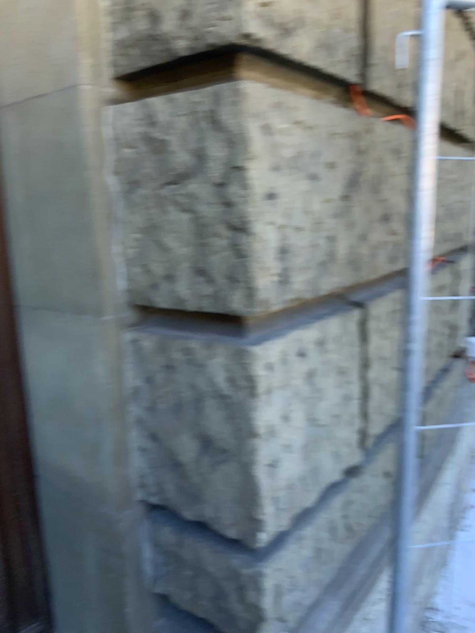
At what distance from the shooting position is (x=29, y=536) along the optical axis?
1.59 m

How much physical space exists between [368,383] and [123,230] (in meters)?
0.83

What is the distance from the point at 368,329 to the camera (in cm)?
152

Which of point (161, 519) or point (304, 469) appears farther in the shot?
point (161, 519)

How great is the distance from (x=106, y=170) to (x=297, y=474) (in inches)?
32.6

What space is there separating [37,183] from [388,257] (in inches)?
41.2

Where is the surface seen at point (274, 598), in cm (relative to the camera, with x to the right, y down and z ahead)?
(8, 64, 120)

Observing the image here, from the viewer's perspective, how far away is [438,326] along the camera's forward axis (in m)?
2.47

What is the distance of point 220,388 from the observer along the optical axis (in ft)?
3.74

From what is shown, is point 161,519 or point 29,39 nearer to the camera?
point 29,39

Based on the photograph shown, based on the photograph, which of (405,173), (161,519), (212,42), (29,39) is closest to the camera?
(212,42)

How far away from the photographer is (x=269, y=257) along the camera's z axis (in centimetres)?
107

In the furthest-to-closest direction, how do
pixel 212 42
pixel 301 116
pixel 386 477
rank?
1. pixel 386 477
2. pixel 301 116
3. pixel 212 42

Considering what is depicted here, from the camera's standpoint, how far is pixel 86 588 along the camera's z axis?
1.51m

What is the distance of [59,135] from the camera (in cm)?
122

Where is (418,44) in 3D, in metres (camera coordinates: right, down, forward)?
(0.48, -0.72, 1.41)

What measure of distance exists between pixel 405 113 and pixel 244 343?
104cm

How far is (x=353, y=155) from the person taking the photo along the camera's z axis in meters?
1.37

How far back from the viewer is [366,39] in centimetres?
139

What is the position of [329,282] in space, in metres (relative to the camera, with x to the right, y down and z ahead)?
(0.22, -0.08, 1.30)

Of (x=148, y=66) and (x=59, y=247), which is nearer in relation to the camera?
(x=148, y=66)

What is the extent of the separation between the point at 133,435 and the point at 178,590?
1.38 ft

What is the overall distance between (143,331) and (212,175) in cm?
43
